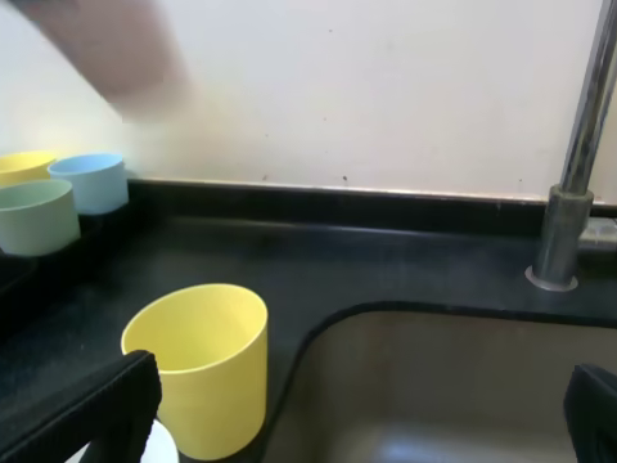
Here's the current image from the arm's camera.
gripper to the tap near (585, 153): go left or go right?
Easy: right.
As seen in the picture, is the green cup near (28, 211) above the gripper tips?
Yes.
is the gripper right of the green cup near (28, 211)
Yes.
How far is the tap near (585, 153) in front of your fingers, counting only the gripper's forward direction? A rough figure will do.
26 centimeters or so.
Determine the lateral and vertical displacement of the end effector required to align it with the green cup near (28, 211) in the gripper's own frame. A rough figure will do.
Move 30 centimeters left and 8 centimeters down.
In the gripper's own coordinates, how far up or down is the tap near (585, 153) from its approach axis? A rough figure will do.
Shift 3 centimeters down.
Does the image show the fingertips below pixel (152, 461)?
No.
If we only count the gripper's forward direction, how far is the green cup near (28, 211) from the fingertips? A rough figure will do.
25 centimeters from the fingertips.
